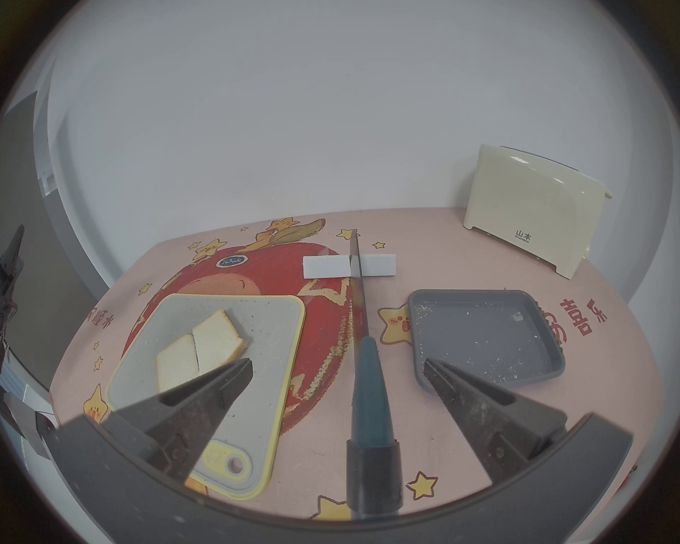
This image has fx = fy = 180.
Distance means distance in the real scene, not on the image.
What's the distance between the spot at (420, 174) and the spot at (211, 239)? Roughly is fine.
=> 517mm
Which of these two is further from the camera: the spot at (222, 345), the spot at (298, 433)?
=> the spot at (222, 345)
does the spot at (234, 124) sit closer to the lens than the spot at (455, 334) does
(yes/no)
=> no
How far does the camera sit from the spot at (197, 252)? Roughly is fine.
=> 359mm
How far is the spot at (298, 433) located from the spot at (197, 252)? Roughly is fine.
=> 424mm
